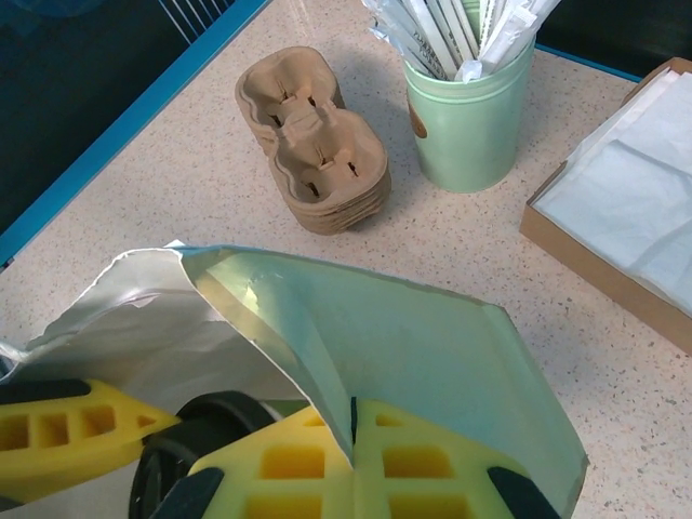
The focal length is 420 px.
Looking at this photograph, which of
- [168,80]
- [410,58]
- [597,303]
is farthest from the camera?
[168,80]

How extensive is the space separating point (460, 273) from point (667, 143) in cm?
21.5

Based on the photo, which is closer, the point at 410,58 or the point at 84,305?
the point at 84,305

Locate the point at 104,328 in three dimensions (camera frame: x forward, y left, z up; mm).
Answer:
(118, 68, -18)

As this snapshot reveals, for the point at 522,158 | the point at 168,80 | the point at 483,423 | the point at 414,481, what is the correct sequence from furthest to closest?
the point at 168,80
the point at 522,158
the point at 483,423
the point at 414,481

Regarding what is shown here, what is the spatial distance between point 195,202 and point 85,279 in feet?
0.57

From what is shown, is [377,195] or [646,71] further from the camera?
[646,71]

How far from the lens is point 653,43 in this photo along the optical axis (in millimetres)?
437

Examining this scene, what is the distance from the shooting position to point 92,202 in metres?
0.60

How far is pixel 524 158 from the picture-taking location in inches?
17.87

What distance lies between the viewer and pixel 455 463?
6.4 centimetres

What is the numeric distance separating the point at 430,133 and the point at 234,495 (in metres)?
0.38

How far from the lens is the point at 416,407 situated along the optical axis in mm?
111

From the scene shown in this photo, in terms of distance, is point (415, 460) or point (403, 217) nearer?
point (415, 460)

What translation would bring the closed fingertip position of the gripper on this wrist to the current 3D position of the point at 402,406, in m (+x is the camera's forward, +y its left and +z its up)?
(0.014, -0.013, -0.001)

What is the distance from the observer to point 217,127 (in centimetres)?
59.2

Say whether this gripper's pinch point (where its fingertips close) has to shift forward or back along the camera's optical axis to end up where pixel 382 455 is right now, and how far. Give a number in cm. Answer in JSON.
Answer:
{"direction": "back", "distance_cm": 2.5}

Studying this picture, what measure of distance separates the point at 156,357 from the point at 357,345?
7.9cm

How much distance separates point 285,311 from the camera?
0.09 meters

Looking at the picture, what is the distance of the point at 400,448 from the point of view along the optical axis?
0.07 metres

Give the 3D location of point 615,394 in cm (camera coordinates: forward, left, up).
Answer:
(35.0, -22.4, -10.9)

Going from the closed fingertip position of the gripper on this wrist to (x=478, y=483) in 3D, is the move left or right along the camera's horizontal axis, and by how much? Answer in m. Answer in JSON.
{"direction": "right", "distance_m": 0.017}

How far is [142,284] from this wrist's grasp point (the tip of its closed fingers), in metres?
0.06

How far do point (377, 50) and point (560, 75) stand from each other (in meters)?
0.23

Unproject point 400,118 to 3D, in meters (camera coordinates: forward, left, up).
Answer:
(0.517, -0.065, 0.178)

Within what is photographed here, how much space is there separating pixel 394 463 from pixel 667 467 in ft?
1.21

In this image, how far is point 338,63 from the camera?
1.902 feet
